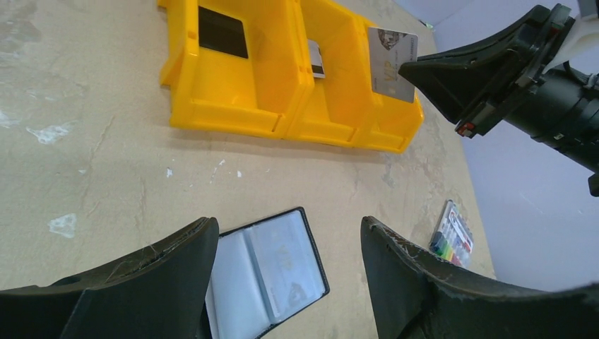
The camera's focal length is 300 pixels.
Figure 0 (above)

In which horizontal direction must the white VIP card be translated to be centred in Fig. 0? left
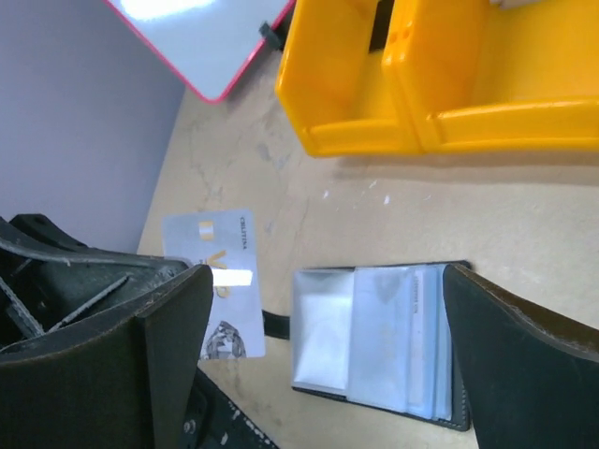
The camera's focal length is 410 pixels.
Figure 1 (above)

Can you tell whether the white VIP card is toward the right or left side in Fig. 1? left
